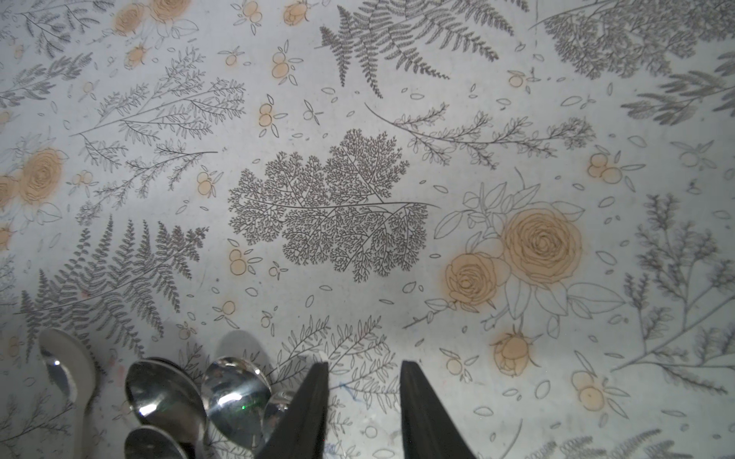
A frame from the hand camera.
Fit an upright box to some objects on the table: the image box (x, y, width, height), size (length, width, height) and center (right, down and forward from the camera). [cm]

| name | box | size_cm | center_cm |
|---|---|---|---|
| shiny metal spoon | [125, 359, 81, 98] | [5.5, 3.5, 1.9] | [-11.1, 9.2, 14.6] |

